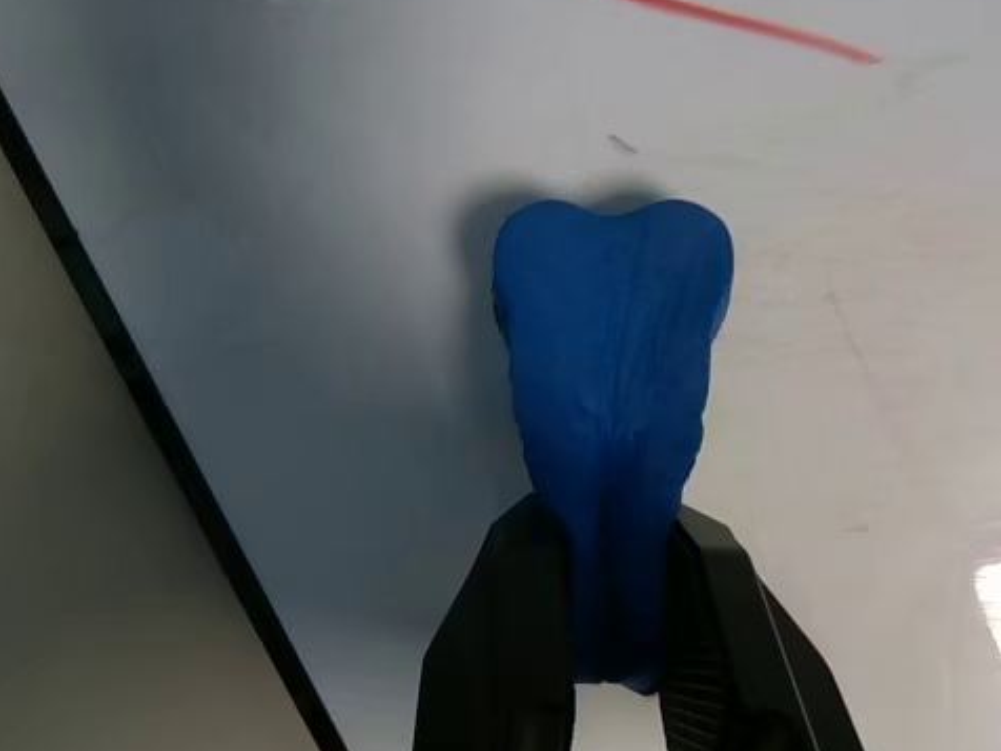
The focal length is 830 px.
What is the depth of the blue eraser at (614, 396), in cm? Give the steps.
Physical size: about 7.1 cm
Edge pixels: (614, 215), (614, 680)
Size in pixels = 680 - 215 = 465 px
Distance = focal length * physical size / size in pixels = 830 * 7.1 / 465 = 12.7 cm
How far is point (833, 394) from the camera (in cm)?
15.4
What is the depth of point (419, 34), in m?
0.135
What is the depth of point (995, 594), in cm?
16.8
